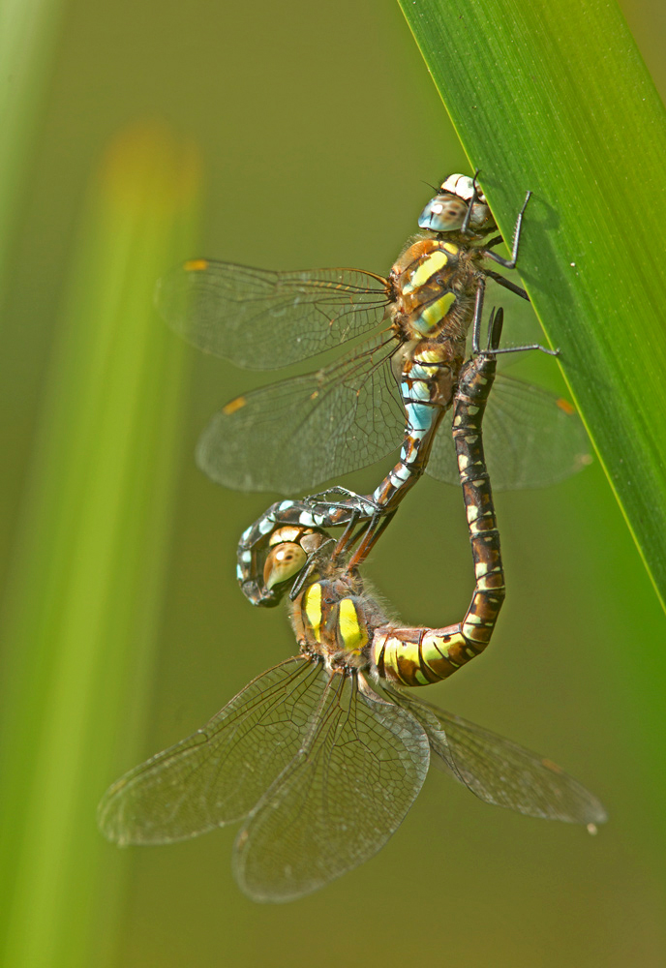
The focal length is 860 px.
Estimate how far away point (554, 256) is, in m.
0.062
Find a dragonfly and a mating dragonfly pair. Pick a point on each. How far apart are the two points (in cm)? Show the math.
Dragonfly: pixel (342, 720), depth: about 9.7 cm
Mating dragonfly pair: pixel (355, 657), depth: about 9.8 cm
Difference across the image: about 0.7 cm
Depth difference = 9.8 - 9.7 = 0.1 cm
Distance = sqrt(difference across the image^2 + depth difference^2) = sqrt(0.7^2 + 0.1^2) = 0.7 cm
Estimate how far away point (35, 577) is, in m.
0.091
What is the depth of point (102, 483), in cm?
9.1
